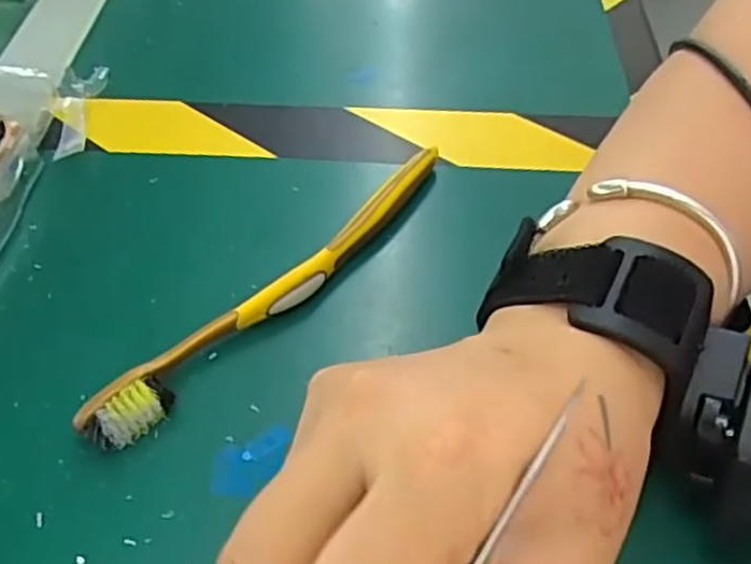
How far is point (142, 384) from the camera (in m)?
0.262
